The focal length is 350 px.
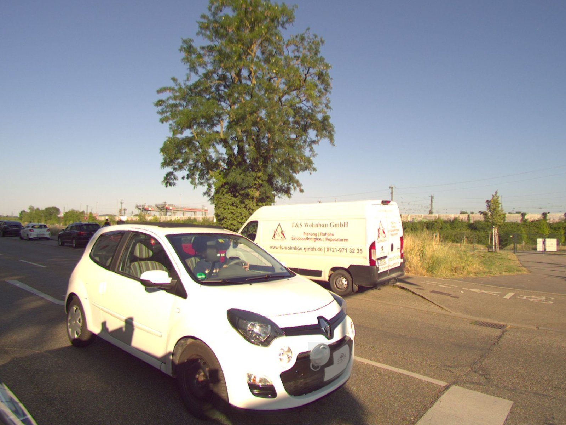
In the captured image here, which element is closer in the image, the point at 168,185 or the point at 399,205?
the point at 399,205

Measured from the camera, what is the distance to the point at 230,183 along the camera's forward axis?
69.4 feet

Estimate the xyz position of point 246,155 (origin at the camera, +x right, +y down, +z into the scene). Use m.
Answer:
(-2.07, -3.09, 19.65)

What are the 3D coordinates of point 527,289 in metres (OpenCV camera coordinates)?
(7.19, 2.19, 10.55)

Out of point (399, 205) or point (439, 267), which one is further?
point (439, 267)

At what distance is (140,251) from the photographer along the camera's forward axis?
4052 millimetres

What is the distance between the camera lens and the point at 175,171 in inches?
872

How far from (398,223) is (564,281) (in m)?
7.17

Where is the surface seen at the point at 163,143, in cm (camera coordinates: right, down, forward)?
(-687, -382, 2006)

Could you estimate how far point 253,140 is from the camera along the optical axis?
2068cm

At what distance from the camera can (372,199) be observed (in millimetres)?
9434

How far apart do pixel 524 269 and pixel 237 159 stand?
53.3 ft

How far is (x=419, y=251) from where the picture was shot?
1397 centimetres

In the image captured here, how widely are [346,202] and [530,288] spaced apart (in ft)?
20.5

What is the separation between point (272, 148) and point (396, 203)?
12.0 meters

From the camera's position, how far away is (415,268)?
1275 cm

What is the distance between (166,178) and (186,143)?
2448 millimetres

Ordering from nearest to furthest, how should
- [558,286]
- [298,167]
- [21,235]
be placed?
[558,286], [298,167], [21,235]

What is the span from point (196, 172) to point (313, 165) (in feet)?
24.8

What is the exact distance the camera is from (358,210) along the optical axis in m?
9.00

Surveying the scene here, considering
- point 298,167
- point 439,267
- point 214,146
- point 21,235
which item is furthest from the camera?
point 21,235

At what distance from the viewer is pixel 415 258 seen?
12984mm

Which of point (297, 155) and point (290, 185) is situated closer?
point (297, 155)
